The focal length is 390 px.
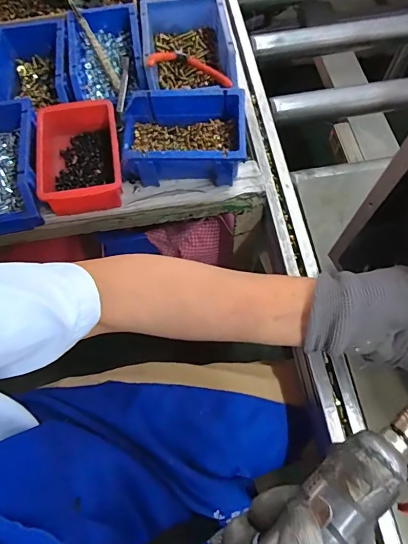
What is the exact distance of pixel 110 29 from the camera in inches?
22.68

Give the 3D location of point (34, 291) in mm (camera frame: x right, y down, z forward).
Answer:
(-127, 14, 297)

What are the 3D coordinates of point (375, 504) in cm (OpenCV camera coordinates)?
(10.3, 13.9, 25.3)

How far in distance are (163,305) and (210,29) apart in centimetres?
48.3

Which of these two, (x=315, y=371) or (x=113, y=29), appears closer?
(x=315, y=371)

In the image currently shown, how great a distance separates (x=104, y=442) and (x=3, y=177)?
0.351 meters

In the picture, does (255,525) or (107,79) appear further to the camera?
(107,79)

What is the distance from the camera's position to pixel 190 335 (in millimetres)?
353

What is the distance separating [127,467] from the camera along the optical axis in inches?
18.72

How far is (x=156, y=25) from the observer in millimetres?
573

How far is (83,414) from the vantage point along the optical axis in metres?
0.488

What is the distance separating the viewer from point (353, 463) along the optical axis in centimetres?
26.2

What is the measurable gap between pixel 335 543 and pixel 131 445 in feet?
0.941

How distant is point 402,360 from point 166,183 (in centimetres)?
34.1

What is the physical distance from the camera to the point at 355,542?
0.257 metres

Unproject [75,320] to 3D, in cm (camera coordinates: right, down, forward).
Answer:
(-10.4, 3.8, 32.3)

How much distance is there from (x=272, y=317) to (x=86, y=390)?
305 millimetres

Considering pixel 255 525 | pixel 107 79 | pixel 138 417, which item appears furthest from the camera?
pixel 107 79

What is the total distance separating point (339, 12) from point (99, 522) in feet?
3.246

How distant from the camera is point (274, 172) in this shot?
1.826ft

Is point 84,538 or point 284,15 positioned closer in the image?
point 84,538

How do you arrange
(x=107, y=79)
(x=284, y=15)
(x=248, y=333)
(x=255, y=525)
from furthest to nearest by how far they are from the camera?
(x=284, y=15) > (x=107, y=79) > (x=248, y=333) > (x=255, y=525)

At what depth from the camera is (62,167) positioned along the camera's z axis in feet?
1.710
